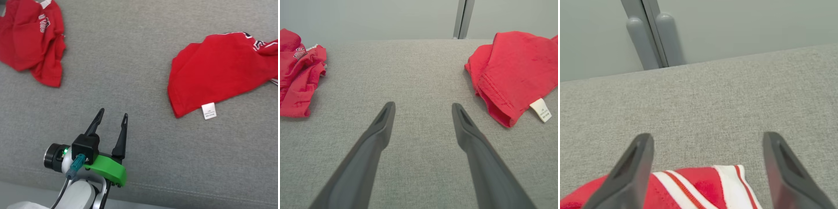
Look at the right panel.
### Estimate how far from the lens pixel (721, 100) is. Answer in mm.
Approximately 273 mm.

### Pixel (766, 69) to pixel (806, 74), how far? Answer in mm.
Approximately 41 mm.

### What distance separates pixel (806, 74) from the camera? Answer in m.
Approximately 0.285 m.

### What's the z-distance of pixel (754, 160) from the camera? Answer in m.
Approximately 0.224 m.

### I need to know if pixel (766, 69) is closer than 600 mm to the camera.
Yes.

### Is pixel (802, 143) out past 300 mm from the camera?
No.

